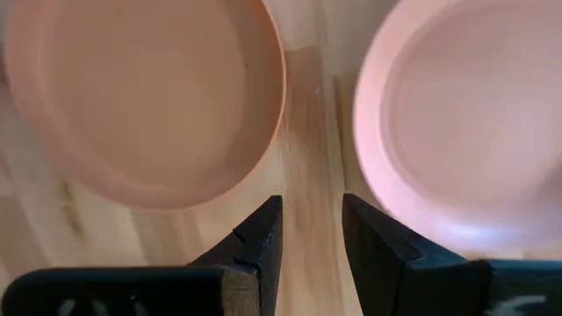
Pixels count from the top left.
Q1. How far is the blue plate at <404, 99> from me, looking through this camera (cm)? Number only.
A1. Not visible

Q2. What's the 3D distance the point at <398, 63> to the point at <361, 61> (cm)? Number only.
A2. 2.5

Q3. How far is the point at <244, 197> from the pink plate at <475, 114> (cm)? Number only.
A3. 17.7

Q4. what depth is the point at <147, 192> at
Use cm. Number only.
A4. 21.7

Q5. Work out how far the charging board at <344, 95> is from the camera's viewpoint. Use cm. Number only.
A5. Not visible

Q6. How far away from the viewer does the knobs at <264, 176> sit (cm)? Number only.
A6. Not visible

